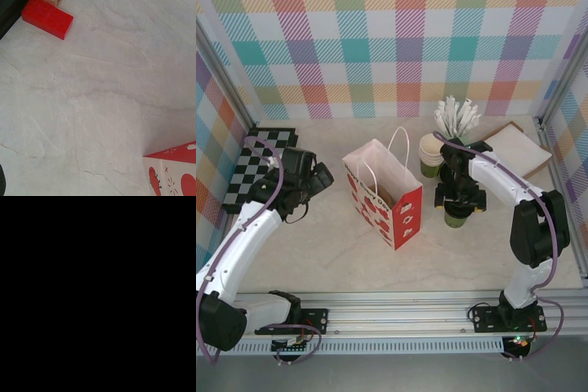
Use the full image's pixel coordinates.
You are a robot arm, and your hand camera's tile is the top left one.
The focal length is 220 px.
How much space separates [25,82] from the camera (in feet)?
0.980

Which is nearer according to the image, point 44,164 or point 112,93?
point 44,164

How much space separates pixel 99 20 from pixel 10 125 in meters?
0.201

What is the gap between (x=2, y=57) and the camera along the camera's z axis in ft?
0.978

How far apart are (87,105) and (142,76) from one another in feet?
0.326

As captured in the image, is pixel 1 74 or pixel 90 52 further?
pixel 90 52

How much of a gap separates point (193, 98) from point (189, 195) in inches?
7.12

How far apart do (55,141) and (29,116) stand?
47mm

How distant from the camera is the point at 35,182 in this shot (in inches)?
10.96

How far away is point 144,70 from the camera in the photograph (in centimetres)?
34.2

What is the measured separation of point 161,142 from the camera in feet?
1.069

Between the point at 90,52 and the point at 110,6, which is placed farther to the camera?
the point at 110,6

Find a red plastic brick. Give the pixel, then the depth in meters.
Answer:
[47, 18], 0.302 meters

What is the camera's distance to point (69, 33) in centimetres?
32.6

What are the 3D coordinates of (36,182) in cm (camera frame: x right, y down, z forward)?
(-7.6, 10.5, 27.9)

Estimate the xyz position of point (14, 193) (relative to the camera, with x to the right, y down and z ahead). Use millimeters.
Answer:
(-101, 115, 271)

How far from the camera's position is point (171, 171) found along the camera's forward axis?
0.796ft

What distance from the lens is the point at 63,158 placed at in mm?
291
